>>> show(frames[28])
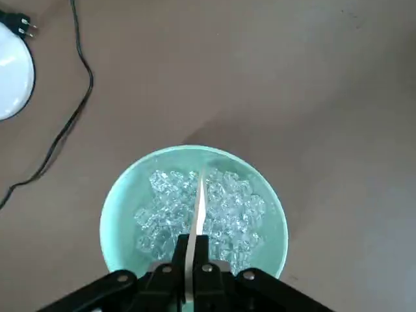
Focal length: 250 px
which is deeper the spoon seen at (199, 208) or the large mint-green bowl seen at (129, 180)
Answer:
The large mint-green bowl.
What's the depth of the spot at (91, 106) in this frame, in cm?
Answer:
35.2 centimetres.
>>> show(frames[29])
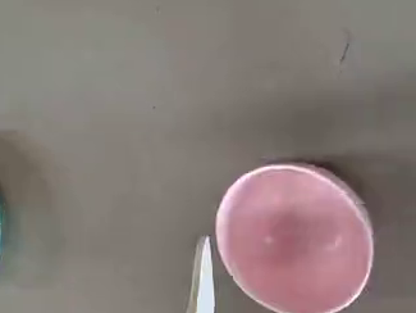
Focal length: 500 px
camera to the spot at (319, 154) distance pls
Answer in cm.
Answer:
38.8 centimetres.
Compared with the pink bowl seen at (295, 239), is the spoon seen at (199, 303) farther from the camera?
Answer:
No.
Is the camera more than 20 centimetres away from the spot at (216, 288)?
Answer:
Yes.
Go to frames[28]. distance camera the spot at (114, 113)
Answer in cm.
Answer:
35.2 centimetres.
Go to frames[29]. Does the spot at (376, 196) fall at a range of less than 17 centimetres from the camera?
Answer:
No.
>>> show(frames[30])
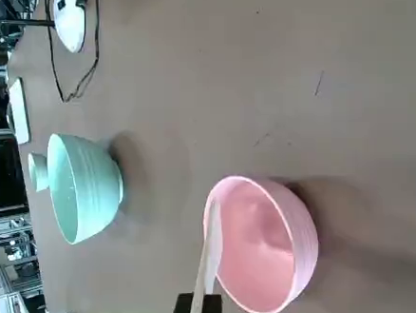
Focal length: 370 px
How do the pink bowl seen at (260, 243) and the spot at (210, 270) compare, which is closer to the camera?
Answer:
The spot at (210, 270).
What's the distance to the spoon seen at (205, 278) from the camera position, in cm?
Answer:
15.6 centimetres.
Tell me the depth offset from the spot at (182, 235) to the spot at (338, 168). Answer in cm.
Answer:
-22.8 centimetres.
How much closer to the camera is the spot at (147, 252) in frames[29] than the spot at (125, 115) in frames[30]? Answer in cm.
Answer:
12.9 centimetres.
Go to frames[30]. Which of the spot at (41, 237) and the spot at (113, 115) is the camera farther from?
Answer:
The spot at (41, 237).
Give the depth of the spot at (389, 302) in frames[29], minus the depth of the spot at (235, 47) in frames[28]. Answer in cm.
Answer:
5.6 centimetres.
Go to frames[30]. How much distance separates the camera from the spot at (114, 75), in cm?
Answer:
65.7 centimetres.
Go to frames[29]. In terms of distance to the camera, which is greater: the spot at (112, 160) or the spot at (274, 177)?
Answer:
The spot at (112, 160).
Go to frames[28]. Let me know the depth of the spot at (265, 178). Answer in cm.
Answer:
34.9 centimetres.
